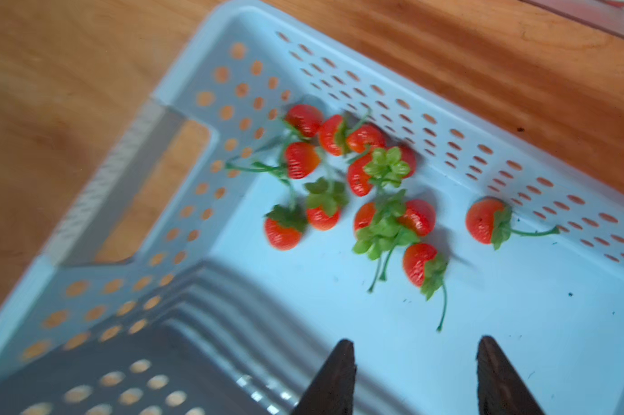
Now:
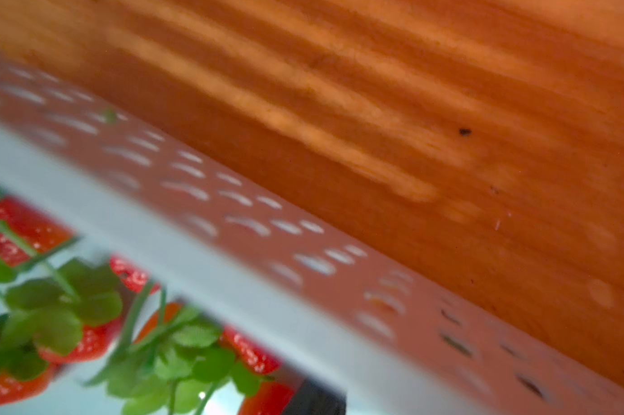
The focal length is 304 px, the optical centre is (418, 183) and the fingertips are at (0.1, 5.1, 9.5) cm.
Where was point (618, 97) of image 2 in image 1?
[602, 118]
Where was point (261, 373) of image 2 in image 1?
[424, 236]
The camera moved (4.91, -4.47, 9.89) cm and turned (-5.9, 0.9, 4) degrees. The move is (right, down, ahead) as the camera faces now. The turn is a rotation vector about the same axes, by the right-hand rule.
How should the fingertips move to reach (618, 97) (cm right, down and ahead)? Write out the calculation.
In image 1: (602, 118)
Lens distortion: small, but non-square pixels can throw off triangulation
Estimated depth ~ 11.2 cm
Right of the camera ~ 7.4 cm
Down from the camera ~ -2.9 cm
Offset = (right, down, depth) - fingertips = (7.4, -2.9, 11.2) - (0.1, 5.1, 9.5) = (7.3, -8.0, 1.7) cm
Between the fingers? no
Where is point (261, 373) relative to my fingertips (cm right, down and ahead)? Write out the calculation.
In image 1: (424, 236)
Lens distortion: small
Without the rotation = (424, 236) rotated by (5.9, -0.9, -4) degrees = (422, 204)
Shift in y = 204 - 373 = -169 px
Pixels from centre = 204 - 183 = 21 px
Depth = (focal length * move down - pixels from centre * move ahead) / shift = (304 * (-4.47) - 21 * 9.89) / (-169) = (-1358.88 - 207.69) / (-169) = -1566.57 / (-169) = 9.3 cm
Right of the camera ~ -4.8 cm
Down from the camera ~ 5.4 cm
Offset = (right, down, depth) - fingertips = (-4.8, 5.4, 9.3) - (0.1, 5.1, 9.5) = (-4.9, 0.3, -0.2) cm
Between the fingers? maybe
